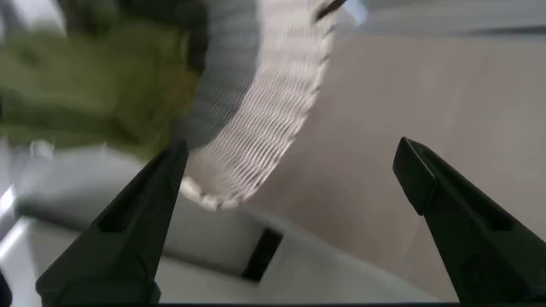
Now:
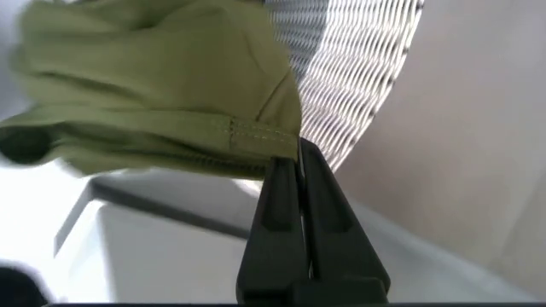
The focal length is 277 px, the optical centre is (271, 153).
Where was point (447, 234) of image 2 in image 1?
[365, 246]
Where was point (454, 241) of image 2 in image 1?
[370, 252]
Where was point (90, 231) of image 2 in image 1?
[13, 251]
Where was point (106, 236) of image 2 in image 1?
[32, 255]
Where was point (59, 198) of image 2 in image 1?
out of view
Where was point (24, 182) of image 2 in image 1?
out of view
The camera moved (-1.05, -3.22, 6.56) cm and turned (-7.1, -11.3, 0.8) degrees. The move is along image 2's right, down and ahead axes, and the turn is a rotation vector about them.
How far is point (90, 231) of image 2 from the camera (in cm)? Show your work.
Match in image 1: (13, 251)
Lens distortion: small
With the camera's turn undone = (13, 251) rotated by (7.1, 11.3, -0.8) degrees = (107, 206)
Disparity in y = 206 - 231 = -25 px
Pixels from centre = 206 - 153 = 53 px
Depth = (focal length * move down - pixels from centre * move ahead) / disparity = (277 * (-3.22) - 53 * 6.56) / (-25) = (-891.94 - 347.68) / (-25) = -1239.62 / (-25) = 49.6 cm
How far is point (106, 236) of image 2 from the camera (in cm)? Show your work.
Match in image 1: (32, 255)
Lens distortion: small
With the camera's turn undone = (32, 255) rotated by (7.1, 11.3, -0.8) degrees = (121, 210)
Disparity in y = 210 - 236 = -26 px
Pixels from centre = 210 - 153 = 57 px
Depth = (focal length * move down - pixels from centre * move ahead) / disparity = (277 * (-3.22) - 57 * 6.56) / (-26) = (-891.94 - 373.92) / (-26) = -1265.86 / (-26) = 48.7 cm
